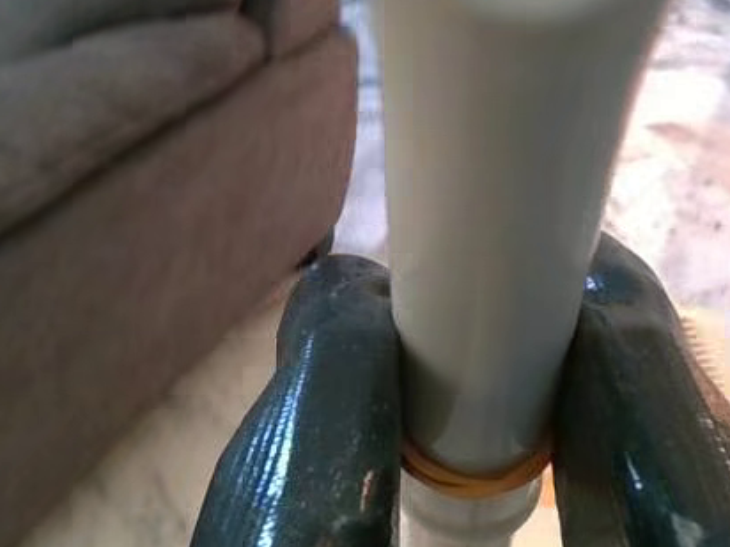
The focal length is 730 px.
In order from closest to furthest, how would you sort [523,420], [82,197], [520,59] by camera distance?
[520,59] → [523,420] → [82,197]

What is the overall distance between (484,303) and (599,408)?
15 mm

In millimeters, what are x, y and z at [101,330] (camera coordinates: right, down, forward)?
(-297, 64, 847)

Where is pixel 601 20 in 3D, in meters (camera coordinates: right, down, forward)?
(0.021, -0.022, 0.061)

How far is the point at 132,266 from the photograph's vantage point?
0.850 m

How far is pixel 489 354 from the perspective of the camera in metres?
0.075

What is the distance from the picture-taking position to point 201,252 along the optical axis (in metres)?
0.931

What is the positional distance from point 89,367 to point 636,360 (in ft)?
2.804

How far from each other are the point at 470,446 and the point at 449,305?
0.023 metres

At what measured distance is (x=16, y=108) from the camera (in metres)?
0.784

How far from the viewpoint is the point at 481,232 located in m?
0.064

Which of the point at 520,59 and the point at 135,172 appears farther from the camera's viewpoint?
the point at 135,172

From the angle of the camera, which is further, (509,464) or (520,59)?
(509,464)

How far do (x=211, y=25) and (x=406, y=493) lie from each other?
2.884ft

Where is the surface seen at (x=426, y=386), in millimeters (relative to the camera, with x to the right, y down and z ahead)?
(7, 13, 81)

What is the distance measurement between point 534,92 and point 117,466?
1.060 metres

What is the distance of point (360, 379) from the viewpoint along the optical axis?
0.225 ft

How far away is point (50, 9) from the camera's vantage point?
2.977 ft

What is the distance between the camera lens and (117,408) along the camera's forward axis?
0.905m

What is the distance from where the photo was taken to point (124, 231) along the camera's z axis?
83.2cm

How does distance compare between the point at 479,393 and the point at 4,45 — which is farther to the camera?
the point at 4,45

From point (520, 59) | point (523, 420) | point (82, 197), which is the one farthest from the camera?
point (82, 197)

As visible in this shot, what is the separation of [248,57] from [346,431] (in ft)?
2.996
